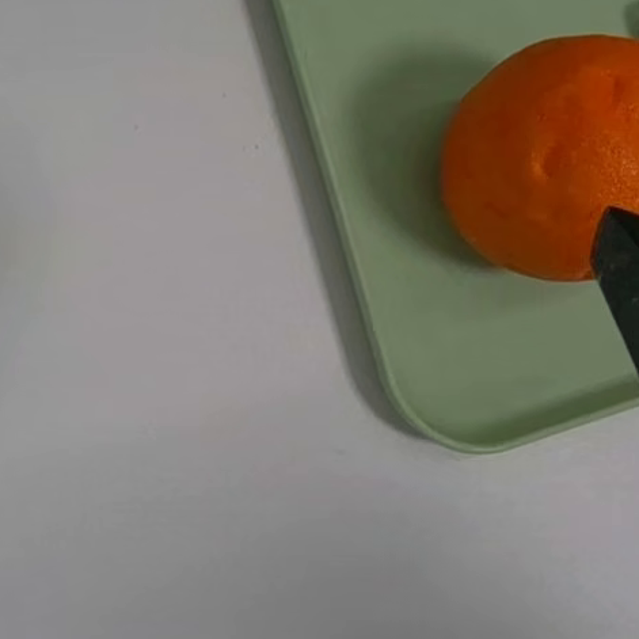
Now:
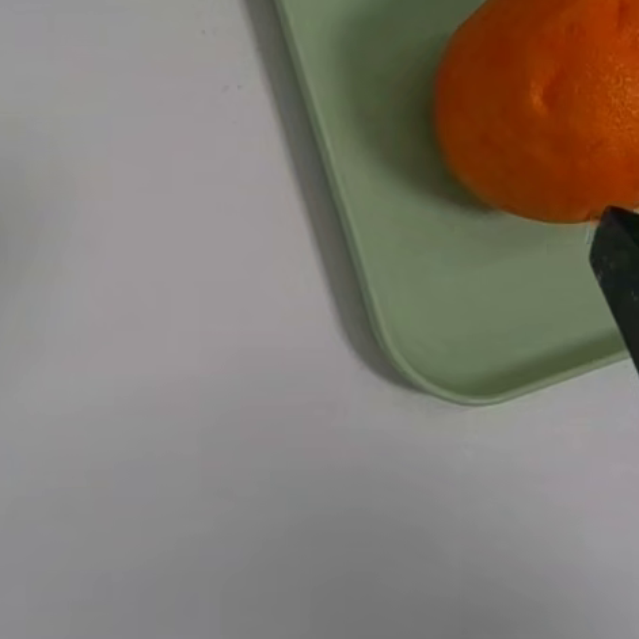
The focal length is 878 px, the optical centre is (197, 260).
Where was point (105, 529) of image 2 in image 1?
[122, 567]
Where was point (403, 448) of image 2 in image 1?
[409, 493]
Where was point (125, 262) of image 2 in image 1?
[146, 310]
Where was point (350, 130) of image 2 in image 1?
[361, 189]
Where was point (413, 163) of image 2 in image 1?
[420, 221]
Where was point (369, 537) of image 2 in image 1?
[375, 580]
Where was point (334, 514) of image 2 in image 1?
[341, 557]
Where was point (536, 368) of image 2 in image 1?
[536, 418]
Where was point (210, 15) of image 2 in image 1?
[231, 79]
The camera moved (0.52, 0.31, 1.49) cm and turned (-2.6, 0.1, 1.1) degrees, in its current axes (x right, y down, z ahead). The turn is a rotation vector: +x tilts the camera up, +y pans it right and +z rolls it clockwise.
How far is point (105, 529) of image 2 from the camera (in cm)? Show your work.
Same point in image 1: (122, 567)
Lens distortion: small
Corrected for the turn = (122, 567) rotated by (2.6, -0.1, -1.1) degrees = (127, 524)
Shift in x = 127 - 105 = 22 px
Pixels from centre = 127 - 197 = -70 px
Depth = (focal length × move right - pixels from centre × move ahead) / shift = (878 × 0.52 - (-70) × 1.49) / 22 = (456.56 - (-104.3)) / 22 = 560.86 / 22 = 25.5 cm
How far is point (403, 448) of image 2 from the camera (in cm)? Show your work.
Same point in image 1: (409, 493)
Lens distortion: small
Corrected for the turn = (409, 493) rotated by (2.6, -0.1, -1.1) degrees = (409, 447)
Shift in x = 409 - 403 = 6 px, too small to triangulate
Depth by eye ≈ 27.7 cm
